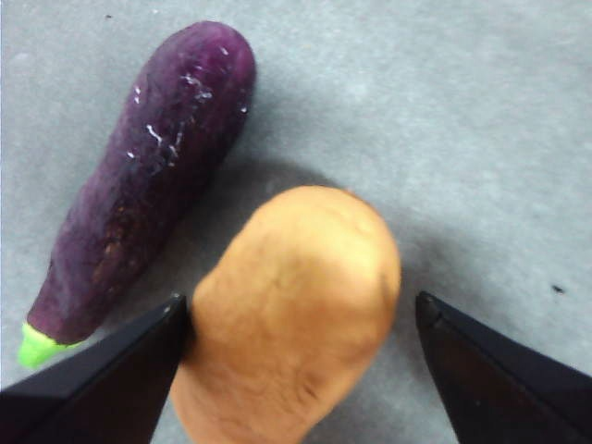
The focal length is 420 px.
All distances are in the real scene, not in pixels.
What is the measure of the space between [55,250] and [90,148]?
0.209 feet

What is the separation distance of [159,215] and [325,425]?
0.107m

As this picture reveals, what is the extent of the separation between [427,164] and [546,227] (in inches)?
1.88

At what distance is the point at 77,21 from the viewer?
0.766 feet

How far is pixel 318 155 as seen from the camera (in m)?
0.181

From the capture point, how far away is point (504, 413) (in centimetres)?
8.7

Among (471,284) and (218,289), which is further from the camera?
(471,284)

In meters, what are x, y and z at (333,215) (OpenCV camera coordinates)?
(0.009, -0.002, 0.122)

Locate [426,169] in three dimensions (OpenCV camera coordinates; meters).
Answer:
(0.049, -0.021, 0.167)

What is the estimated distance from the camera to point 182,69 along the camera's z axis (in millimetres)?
165

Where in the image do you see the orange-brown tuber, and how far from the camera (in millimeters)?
[290, 306], 112 millimeters

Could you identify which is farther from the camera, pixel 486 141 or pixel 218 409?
pixel 486 141

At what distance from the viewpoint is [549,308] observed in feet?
0.487

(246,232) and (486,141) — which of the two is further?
(486,141)

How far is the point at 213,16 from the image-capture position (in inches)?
8.18

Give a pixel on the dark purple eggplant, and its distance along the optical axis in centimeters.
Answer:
(149, 177), 16.4 centimeters

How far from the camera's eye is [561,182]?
15.2 centimetres

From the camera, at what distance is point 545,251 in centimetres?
15.1

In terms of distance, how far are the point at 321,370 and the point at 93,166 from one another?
169mm
